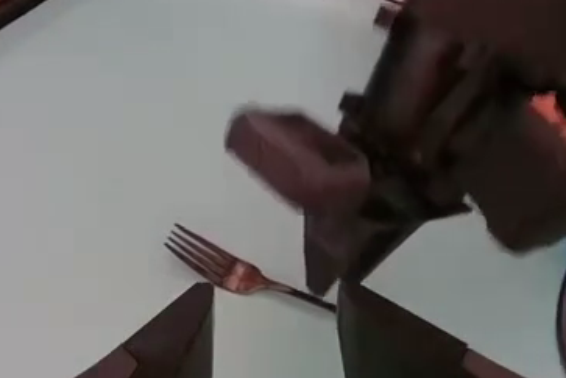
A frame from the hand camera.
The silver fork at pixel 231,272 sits 22.8 centimeters from the gripper's fingertips.
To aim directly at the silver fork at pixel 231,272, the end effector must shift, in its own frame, down.
